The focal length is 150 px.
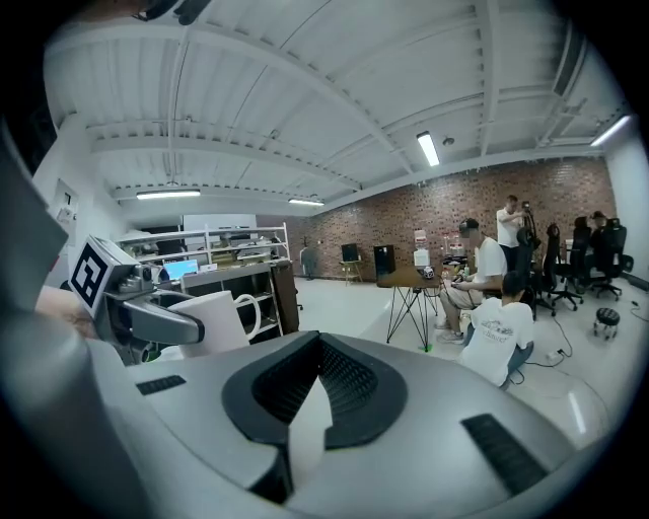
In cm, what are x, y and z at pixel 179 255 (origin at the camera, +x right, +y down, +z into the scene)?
(-277.3, -8.0, 240.1)

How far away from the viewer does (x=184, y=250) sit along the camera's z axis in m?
3.635

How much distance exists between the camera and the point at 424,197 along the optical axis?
118.63 inches

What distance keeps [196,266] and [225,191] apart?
6.194 ft

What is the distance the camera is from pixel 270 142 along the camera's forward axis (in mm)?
1965

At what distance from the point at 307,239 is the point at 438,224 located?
4.547m

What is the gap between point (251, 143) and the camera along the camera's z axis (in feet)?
6.191

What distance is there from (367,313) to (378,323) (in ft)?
1.301

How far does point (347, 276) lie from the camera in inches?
177.48

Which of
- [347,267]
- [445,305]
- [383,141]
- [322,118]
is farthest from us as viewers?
[347,267]

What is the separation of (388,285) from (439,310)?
1.355 metres

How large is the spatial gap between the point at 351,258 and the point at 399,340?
285.1 centimetres

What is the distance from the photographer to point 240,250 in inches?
144.74

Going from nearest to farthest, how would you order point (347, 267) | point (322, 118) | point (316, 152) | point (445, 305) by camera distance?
point (445, 305) < point (322, 118) < point (316, 152) < point (347, 267)

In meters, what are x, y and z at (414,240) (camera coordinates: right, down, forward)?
(2.290, -0.468, 3.355)

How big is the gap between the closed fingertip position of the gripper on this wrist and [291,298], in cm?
155.0

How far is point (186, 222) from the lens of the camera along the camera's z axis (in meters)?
4.267

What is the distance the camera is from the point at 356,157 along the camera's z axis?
2.721 m

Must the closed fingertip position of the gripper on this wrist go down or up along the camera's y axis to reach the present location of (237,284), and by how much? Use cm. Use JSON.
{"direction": "down", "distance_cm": 21.6}

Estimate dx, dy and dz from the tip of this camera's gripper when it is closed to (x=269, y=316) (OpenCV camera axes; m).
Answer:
(-0.544, 0.565, 1.452)

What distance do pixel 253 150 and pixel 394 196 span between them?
10.952 ft

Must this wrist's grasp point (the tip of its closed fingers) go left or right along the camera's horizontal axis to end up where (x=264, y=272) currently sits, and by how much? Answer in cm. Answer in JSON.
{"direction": "left", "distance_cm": 55.1}

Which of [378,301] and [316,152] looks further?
[378,301]

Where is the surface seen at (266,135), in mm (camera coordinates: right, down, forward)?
(-780, -1813, 1787)

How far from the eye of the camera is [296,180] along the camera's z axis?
11.419ft

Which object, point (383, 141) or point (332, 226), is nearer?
point (383, 141)

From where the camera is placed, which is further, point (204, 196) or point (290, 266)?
point (204, 196)
